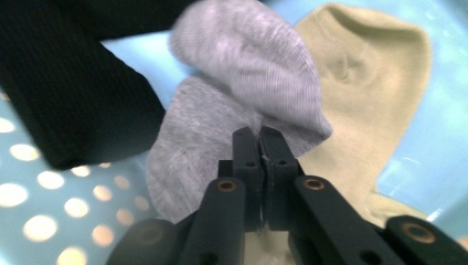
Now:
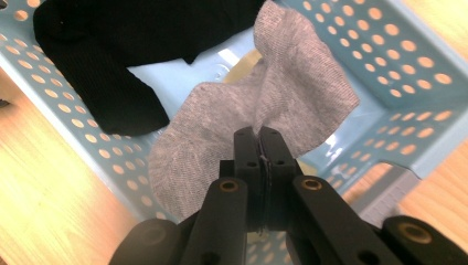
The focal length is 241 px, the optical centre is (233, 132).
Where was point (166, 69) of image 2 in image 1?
[166, 42]
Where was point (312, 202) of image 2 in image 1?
on the gripper
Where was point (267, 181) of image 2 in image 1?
on the gripper
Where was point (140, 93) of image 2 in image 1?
[124, 85]
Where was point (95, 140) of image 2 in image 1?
[25, 194]
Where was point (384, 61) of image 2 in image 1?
out of view
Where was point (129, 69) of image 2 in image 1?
[104, 43]
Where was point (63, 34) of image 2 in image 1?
out of view
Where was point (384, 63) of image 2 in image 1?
out of view
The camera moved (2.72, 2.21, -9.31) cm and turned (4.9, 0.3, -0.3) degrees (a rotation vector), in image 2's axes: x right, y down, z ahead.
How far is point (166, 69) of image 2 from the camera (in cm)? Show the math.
Match in image 1: (166, 42)
Lens distortion: small
Without the rotation = (166, 42) rotated by (-4.9, -0.3, 0.3) degrees = (167, 64)
Disparity in y = 64 − 69 = -5 px, too small to triangulate
Depth ≈ 23.7 cm
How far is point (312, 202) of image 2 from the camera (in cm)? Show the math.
Match in image 1: it moves with the camera, so can't triangulate
Depth ≈ 6.2 cm
